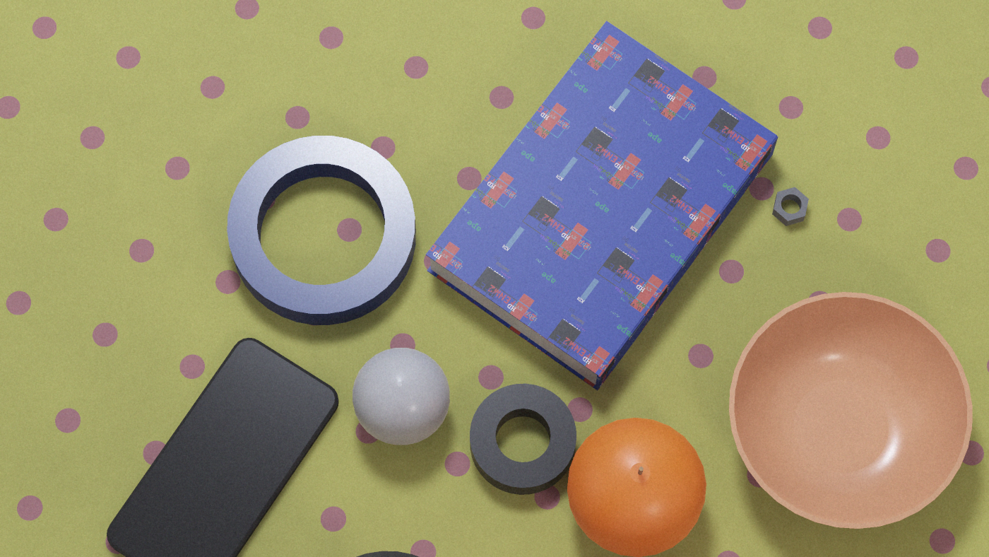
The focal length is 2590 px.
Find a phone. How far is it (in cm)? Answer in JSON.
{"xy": [226, 459], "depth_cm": 151.4}
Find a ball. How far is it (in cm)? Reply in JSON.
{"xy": [400, 396], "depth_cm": 147.6}
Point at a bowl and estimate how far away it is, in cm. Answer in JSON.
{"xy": [850, 410], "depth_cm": 152.7}
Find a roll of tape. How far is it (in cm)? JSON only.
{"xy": [536, 409], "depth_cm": 151.2}
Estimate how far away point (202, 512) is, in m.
1.504
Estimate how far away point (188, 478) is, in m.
1.510
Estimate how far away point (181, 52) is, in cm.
159.7
